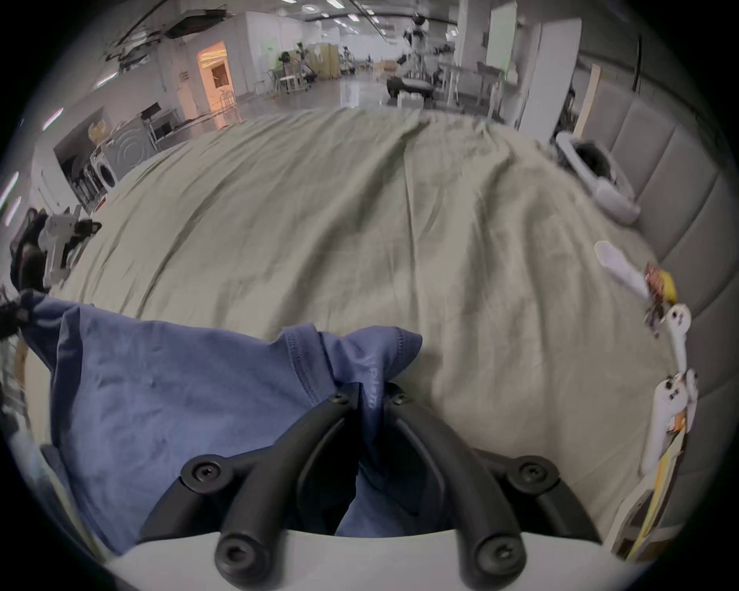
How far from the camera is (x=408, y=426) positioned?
0.07m

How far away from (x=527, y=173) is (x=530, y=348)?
306 mm

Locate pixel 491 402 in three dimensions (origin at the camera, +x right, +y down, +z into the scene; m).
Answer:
(0.074, 0.064, 0.110)

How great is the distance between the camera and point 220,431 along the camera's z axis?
0.10 meters

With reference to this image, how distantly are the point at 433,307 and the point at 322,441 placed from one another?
0.348ft

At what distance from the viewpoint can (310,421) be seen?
0.07m

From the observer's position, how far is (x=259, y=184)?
21.8 cm

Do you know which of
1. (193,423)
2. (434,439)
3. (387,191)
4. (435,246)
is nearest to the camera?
(434,439)

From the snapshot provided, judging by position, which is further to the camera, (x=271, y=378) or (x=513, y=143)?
(x=513, y=143)

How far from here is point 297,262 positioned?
0.16m

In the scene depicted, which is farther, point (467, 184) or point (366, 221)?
point (467, 184)

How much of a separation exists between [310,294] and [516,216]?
22.3cm

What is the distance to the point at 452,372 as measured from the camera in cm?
12.0

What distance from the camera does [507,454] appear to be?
9.3cm

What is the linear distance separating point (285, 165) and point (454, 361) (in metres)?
0.29

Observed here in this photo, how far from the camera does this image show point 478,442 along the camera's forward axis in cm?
9.9

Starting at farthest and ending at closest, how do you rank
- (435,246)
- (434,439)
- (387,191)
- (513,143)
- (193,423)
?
(513,143) → (387,191) → (435,246) → (193,423) → (434,439)

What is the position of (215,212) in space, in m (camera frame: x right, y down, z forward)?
(-0.173, -0.094, 0.194)

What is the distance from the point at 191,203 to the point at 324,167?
0.19 meters

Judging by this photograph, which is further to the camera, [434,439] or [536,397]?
[536,397]

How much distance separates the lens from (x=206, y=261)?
0.522 ft

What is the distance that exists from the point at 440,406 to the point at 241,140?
0.53 meters

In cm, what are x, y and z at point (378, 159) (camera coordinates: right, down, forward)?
(1.1, -17.2, 24.1)
